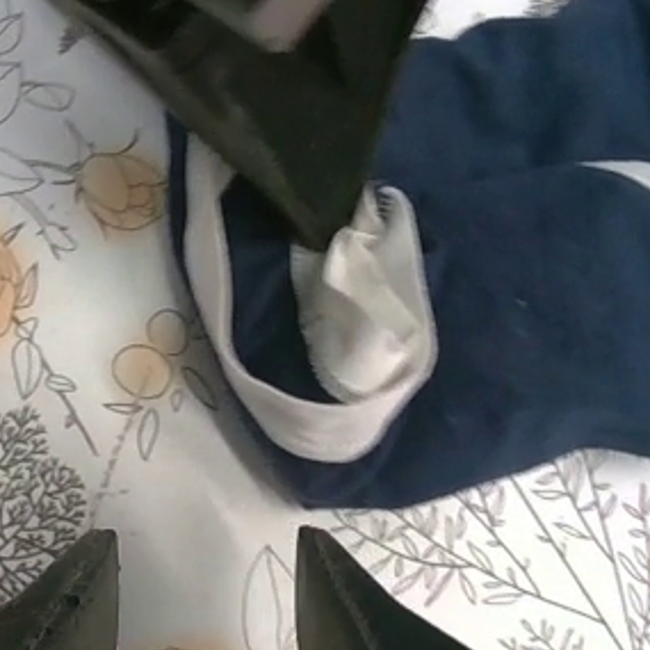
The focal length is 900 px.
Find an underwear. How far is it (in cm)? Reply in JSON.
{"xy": [623, 313], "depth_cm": 17.7}
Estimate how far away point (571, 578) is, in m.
0.199
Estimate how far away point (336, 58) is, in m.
0.143
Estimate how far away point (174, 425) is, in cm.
19.0
